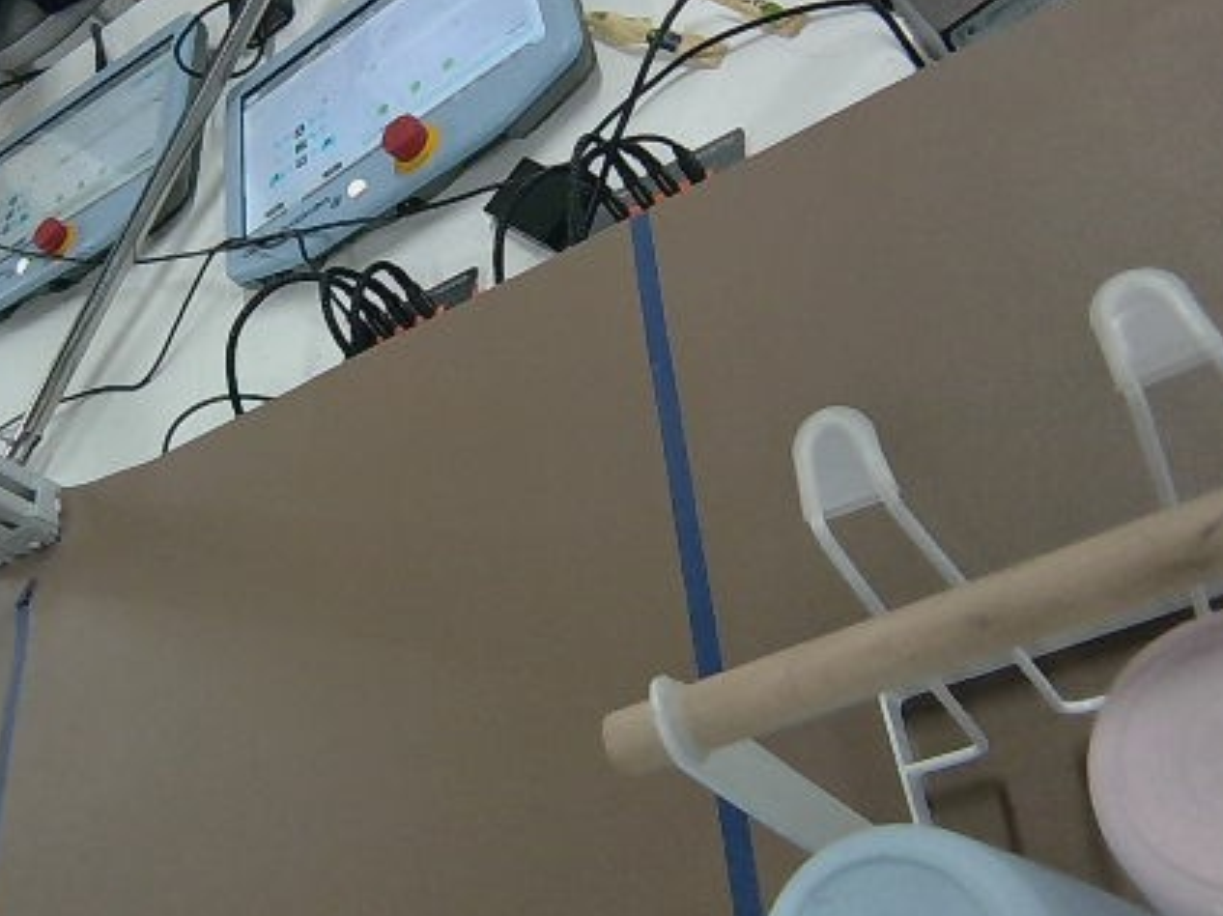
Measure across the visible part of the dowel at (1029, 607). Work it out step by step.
Physical size ≈ 1.3 cm
Opposite edges: (1015, 567), (1041, 638)
Apparent size = √((1041 - 1015)² + (638 - 567)²) = 76 px
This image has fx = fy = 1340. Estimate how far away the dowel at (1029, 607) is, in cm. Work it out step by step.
Depth = focal length · physical size / apparent size = 1340 · 1.3 / 76 = 22.9 cm
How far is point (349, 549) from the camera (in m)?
0.608
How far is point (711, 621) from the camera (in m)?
0.476
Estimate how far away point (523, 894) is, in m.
0.469
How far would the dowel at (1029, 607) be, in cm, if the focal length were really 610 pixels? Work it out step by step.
Depth = focal length · physical size / apparent size = 610 · 1.3 / 76 = 10.4 cm
